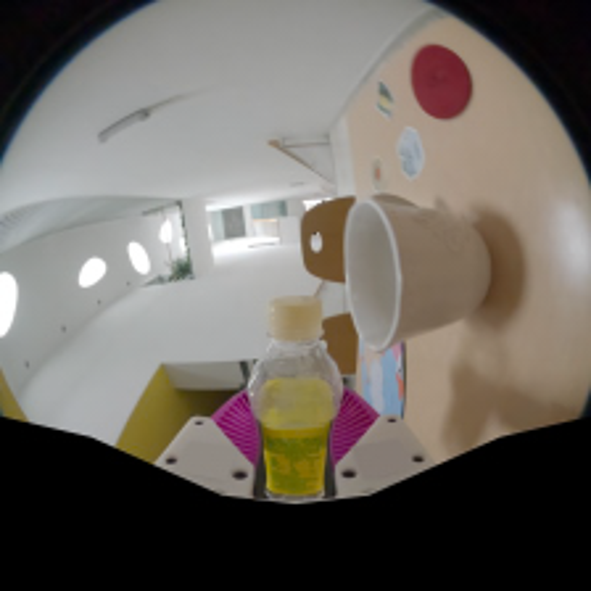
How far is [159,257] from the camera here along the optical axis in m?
9.219

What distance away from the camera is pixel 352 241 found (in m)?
0.184

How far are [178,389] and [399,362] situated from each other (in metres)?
4.626

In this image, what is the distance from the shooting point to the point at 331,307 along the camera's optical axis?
15.501ft

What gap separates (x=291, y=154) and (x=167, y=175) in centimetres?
254.3

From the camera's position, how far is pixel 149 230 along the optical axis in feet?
28.367

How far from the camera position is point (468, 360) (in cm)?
15.0

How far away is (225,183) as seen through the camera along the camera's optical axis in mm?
6008

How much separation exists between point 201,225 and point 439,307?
9049 mm

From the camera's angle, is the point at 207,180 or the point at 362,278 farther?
the point at 207,180

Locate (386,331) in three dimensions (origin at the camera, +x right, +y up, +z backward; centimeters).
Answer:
(6.2, -2.5, -14.9)

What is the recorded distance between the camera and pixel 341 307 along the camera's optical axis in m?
4.688

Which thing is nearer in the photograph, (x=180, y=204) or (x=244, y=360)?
(x=244, y=360)

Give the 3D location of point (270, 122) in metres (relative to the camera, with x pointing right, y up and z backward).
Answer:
(-0.327, 2.212, -2.346)

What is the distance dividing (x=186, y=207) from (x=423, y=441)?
9.055 metres

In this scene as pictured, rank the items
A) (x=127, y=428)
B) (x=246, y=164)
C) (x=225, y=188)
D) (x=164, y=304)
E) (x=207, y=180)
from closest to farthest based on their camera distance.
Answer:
1. (x=127, y=428)
2. (x=246, y=164)
3. (x=207, y=180)
4. (x=164, y=304)
5. (x=225, y=188)

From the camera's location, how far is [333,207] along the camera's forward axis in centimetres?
87.5

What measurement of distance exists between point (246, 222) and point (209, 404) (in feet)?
24.300

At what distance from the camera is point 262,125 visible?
2.391 metres

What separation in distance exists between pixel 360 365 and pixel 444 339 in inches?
13.12

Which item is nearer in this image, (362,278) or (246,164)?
(362,278)

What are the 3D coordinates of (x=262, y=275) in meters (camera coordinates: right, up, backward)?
(-1.052, 0.599, -7.234)

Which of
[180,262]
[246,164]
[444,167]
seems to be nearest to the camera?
[444,167]
